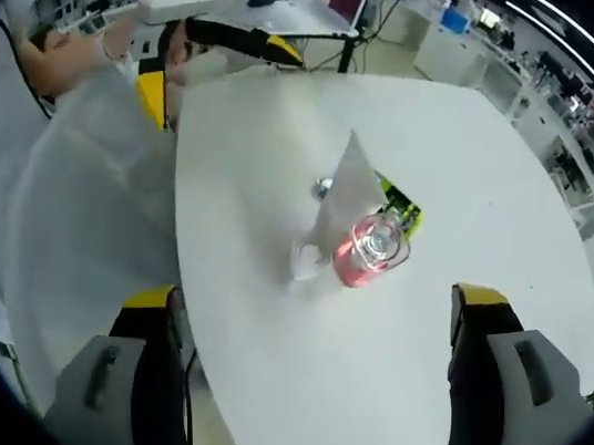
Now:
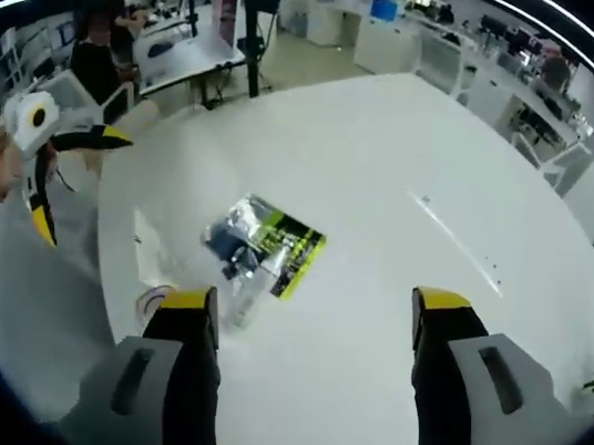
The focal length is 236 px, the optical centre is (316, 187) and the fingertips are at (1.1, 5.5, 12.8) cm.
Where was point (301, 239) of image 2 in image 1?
[405, 210]
